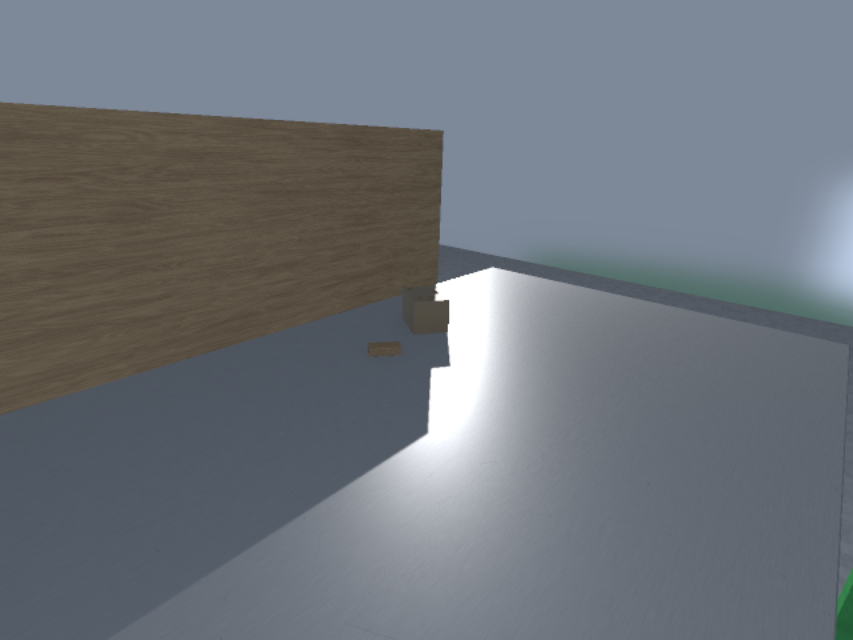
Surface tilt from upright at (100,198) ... 0 deg
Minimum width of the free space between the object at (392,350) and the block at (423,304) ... 8.5 cm
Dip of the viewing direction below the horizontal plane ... 21 deg
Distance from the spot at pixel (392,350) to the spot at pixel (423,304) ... 14.6 cm
